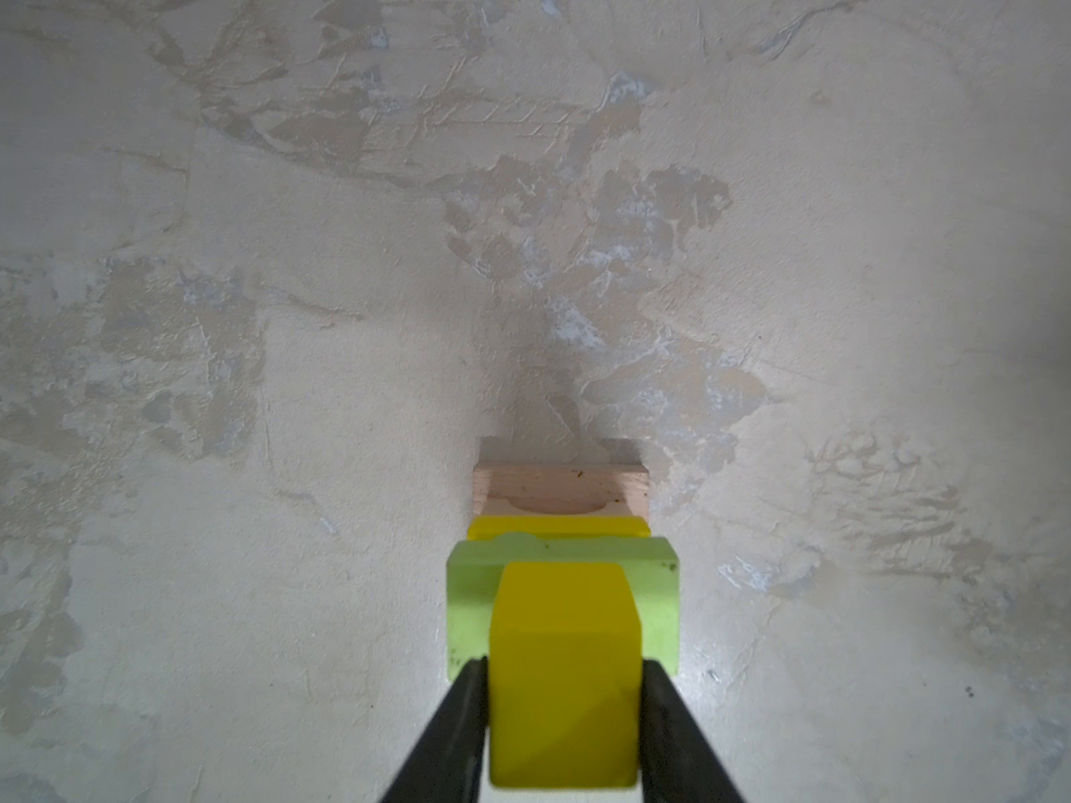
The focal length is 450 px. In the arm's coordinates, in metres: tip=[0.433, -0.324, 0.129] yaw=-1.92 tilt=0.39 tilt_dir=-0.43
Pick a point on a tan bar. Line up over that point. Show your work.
Tan bar: pixel (563, 482)
Going straight down, the gripper lands at: (560, 647)
Error right in the image ~ 0.005 m
Error up in the image ~ 0.006 m
Image right, in the arm's axes = (cos(yaw), sin(yaw)) = (cos(-1.92), sin(-1.92)) = (-0.342, -0.940)
Image up, in the arm's axes = (-sin(yaw), cos(yaw)) = (0.940, -0.342)
Move = error right * image right + error up * image up = 0.005 * (-0.342, -0.940) + 0.006 * (0.940, -0.342) = (0.004, -0.007) m
Target = tip + move = (0.433, -0.324) + (0.004, -0.007) = (0.437, -0.331) m
Length of the move = sqrt(0.004**2 + (-0.007)**2) = 0.008 m
Lined up before the move (within 0.02 m)? 0.008 < 0.02, so yes
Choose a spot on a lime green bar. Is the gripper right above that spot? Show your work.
Lime green bar: pixel (472, 599)
Going straight down, the gripper lands at: (560, 647)
Error right in the image ~ -0.021 m
Error up in the image ~ -0.001 m
Image right, in the arm's axes = (cos(yaw), sin(yaw)) = (cos(-1.92), sin(-1.92)) = (-0.342, -0.940)
Image up, in the arm's axes = (-sin(yaw), cos(yaw)) = (0.940, -0.342)
Move = error right * image right + error up * image up = -0.021 * (-0.342, -0.940) + (-0.001) * (0.940, -0.342) = (0.006, 0.020) m
Target = tip + move = (0.433, -0.324) + (0.006, 0.020) = (0.439, -0.304) m
Length of the move = sqrt(0.006**2 + 0.020**2) = 0.021 m
Lined up (within 0.02 m)? 0.021 >= 0.02, so no
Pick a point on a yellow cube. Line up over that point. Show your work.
Yellow cube: pixel (567, 626)
Going straight down, the gripper lands at: (560, 647)
Error right in the image ~ 0.001 m
Error up in the image ~ 0.009 m
Image right, in the arm's axes = (cos(yaw), sin(yaw)) = (cos(-1.92), sin(-1.92)) = (-0.342, -0.940)
Image up, in the arm's axes = (-sin(yaw), cos(yaw)) = (0.940, -0.342)
Move = error right * image right + error up * image up = 0.001 * (-0.342, -0.940) + 0.009 * (0.940, -0.342) = (0.008, -0.004) m
Target = tip + move = (0.433, -0.324) + (0.008, -0.004) = (0.441, -0.328) m
Length of the move = sqrt(0.008**2 + (-0.004)**2) = 0.009 m
Lined up before the move (within 0.02 m)? 0.009 < 0.02, so yes
